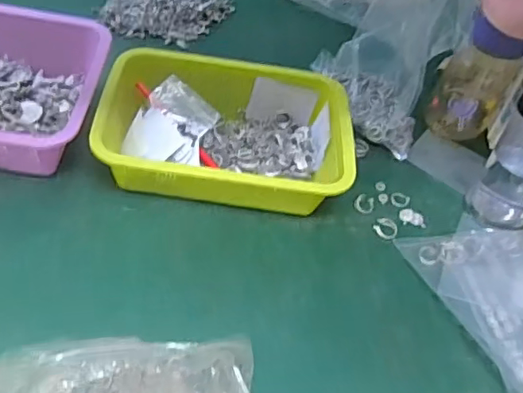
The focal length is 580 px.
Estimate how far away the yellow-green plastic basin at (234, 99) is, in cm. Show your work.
Edges: (94, 113), (355, 152)
Real size ≈ 30.0 cm
Size in pixels = √((355 − 94)² + (152 − 113)²) = 264 px
Depth = focal length × real size ÷ size in pixels = 580 × 30.0 ÷ 264 = 65.9 cm
